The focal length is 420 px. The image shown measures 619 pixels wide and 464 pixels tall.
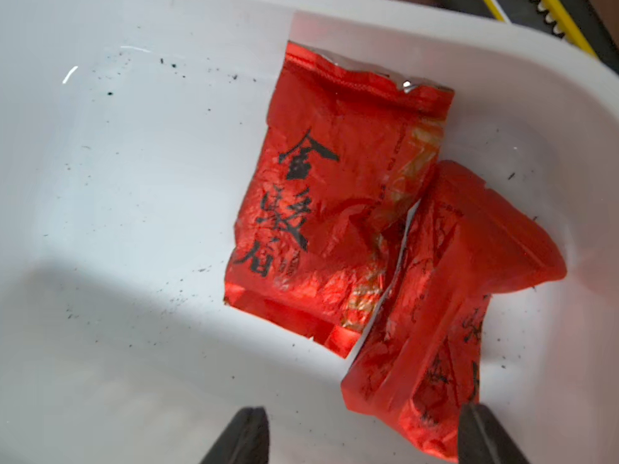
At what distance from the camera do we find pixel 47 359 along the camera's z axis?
0.709ft

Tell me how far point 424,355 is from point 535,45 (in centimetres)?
8.8

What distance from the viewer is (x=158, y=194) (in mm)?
201

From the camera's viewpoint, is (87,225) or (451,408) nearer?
(451,408)

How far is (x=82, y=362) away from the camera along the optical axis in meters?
0.220

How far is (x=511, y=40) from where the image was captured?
0.285 ft

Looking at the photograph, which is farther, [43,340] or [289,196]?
[43,340]

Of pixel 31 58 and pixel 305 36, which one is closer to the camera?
pixel 305 36

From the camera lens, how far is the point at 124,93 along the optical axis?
0.200 m

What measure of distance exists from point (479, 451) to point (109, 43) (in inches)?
7.91

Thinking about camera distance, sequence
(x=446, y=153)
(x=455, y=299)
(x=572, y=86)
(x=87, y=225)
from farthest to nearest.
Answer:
(x=87, y=225), (x=446, y=153), (x=455, y=299), (x=572, y=86)

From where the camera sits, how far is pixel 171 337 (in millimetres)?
209

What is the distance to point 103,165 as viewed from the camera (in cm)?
21.0

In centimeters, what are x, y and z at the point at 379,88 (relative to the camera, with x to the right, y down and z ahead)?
(2.3, -4.3, 13.2)

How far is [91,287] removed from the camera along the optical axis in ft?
0.728

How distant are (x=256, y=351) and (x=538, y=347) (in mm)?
115

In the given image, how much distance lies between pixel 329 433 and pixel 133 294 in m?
0.107

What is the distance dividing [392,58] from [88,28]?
13.7cm

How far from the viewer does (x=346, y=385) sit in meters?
0.154

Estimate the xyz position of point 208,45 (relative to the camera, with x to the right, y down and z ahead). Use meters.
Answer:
(-0.039, -0.071, 0.172)

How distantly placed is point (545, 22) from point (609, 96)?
0.059 metres

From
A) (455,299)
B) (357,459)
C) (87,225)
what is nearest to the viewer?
(455,299)

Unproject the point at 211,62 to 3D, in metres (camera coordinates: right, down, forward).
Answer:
(-0.040, -0.067, 0.180)
